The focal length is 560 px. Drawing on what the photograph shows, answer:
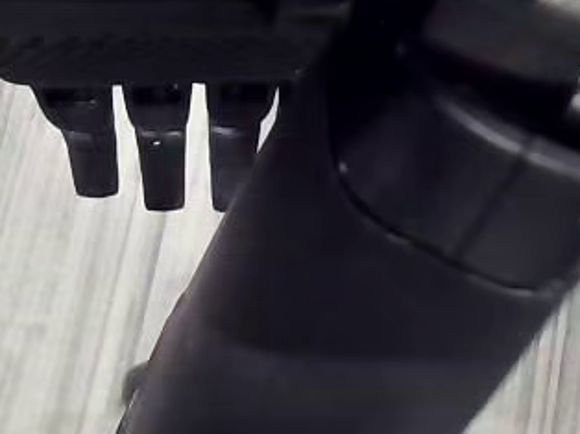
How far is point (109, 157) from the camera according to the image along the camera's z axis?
6.55 inches

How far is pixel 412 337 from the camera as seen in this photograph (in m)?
0.077

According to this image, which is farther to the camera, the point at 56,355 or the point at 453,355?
the point at 56,355

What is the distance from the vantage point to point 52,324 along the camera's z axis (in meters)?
0.595

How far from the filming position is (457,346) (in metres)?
0.077

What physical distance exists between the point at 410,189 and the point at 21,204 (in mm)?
628

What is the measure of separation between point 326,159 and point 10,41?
4.0 centimetres

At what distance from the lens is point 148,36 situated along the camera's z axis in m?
0.066

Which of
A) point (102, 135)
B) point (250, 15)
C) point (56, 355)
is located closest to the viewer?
point (250, 15)

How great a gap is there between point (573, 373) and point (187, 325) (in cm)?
67.1

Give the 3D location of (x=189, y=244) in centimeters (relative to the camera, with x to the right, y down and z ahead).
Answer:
(-11.4, 3.2, 62.4)

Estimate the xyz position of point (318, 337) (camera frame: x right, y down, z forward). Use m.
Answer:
(0.004, 0.017, 0.080)

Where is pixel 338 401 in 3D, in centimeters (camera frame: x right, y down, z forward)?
(0.7, 2.7, 8.4)

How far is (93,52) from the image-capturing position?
0.070 m

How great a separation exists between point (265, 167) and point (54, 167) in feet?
2.001

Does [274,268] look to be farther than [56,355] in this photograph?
No

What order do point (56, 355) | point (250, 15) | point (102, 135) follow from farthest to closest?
point (56, 355)
point (102, 135)
point (250, 15)

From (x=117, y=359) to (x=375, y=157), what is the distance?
1.940 ft

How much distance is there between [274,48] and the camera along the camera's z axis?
0.069 metres

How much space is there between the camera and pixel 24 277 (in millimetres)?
598

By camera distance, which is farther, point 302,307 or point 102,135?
point 102,135

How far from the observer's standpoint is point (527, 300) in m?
0.073

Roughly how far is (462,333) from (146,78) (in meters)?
0.058
